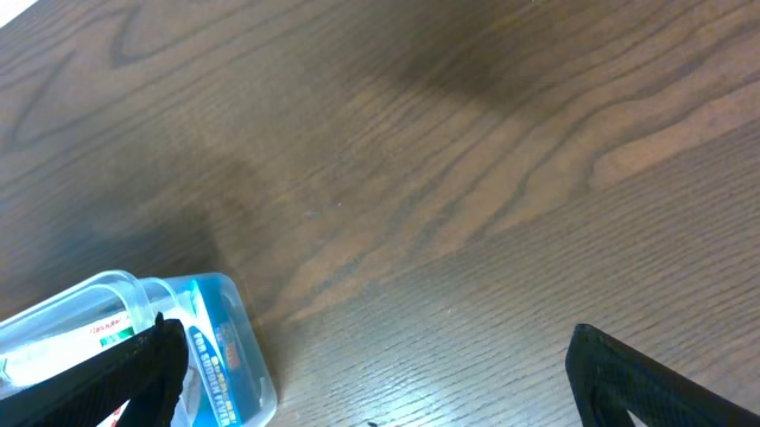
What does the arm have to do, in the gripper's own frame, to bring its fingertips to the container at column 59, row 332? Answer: left 18.3 centimeters, down 8.4 centimeters, forward 9.8 centimeters
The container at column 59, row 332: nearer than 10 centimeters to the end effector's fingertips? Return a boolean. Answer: false
